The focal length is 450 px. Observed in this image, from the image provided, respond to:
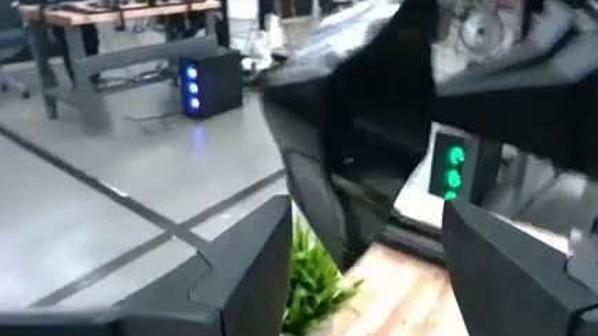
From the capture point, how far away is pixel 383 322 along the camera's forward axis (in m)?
0.580

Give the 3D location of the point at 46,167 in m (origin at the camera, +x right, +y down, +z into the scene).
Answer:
(-1.669, -0.009, 3.117)

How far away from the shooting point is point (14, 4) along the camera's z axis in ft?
13.048

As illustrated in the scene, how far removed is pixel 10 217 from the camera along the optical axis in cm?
258.7

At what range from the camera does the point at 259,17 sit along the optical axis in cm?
469.4

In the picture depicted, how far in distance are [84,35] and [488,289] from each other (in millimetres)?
3704

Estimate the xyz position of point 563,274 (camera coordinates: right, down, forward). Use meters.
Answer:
(0.041, 0.016, 0.066)

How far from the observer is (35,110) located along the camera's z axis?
413.9 cm

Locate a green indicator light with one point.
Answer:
(454, 178)

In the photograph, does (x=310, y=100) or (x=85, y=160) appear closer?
(x=310, y=100)

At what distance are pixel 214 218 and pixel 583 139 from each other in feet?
8.086

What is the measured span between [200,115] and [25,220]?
5.459ft

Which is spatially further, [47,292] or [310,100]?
[47,292]

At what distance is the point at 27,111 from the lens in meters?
4.103

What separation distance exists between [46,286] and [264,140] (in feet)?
5.980

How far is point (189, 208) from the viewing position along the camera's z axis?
8.688 ft

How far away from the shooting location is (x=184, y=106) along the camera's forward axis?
3959 mm

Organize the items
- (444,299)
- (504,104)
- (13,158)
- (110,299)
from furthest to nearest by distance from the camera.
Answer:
(13,158)
(110,299)
(444,299)
(504,104)
